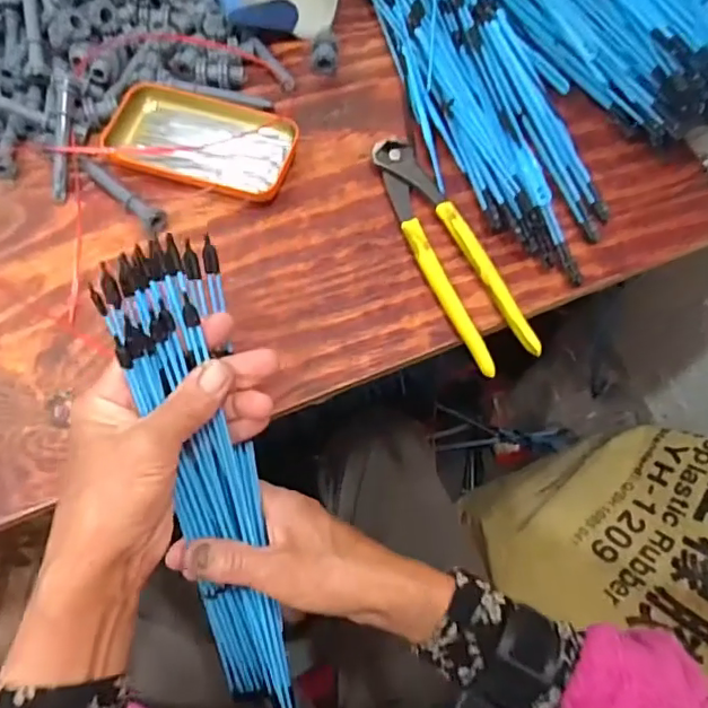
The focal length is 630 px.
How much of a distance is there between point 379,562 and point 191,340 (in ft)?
0.560

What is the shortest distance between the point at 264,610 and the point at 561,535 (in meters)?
0.542

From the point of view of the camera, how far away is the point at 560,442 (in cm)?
118.2

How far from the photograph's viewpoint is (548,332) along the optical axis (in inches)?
45.59

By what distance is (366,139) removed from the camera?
52.2 cm

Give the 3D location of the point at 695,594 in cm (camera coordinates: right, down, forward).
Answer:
(41.0, 28.9, 74.7)

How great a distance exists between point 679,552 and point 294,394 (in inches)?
24.12

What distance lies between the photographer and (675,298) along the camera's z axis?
97.1 cm

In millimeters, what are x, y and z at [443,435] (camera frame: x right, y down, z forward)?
(170, 155, 1195)

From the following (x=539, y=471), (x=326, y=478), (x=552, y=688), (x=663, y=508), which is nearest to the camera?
(x=552, y=688)

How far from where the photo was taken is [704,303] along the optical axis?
91.5 cm

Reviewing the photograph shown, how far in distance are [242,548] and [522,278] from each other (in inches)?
10.98

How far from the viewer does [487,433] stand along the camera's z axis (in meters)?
1.194

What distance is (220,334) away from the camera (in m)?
0.349

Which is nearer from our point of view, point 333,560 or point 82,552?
point 82,552

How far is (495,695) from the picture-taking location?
355mm

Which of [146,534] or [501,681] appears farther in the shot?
[501,681]

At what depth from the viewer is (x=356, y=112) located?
537mm

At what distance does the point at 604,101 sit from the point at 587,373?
796 millimetres

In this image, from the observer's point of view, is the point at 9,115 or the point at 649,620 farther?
the point at 649,620

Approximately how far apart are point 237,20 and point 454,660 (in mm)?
510

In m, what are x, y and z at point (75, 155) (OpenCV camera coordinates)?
(-0.220, -0.157, 0.503)

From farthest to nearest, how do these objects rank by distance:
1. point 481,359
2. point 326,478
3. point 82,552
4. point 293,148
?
point 326,478, point 293,148, point 481,359, point 82,552
